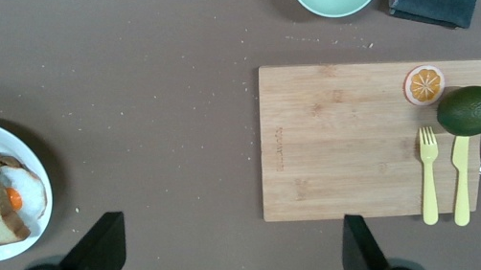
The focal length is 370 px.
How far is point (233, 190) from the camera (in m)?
0.56
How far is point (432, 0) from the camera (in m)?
0.48
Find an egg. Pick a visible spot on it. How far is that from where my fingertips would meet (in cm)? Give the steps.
Where the fingertips would meet: pixel (237, 223), depth ~ 16.4 cm
Egg: pixel (24, 187), depth ~ 52.2 cm
Ahead = object depth - fingertip depth = 52.2 - 16.4 = 35.8 cm
Right of the fingertips ~ -32.7 cm
Down from the fingertips ~ 8.0 cm
Total distance = sqrt(ahead**2 + right**2 + down**2) = sqrt(35.8**2 + (-32.7)**2 + 8.0**2) = 49.1 cm
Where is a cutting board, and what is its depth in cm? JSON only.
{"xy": [339, 124], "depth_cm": 53.0}
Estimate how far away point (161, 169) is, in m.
0.55
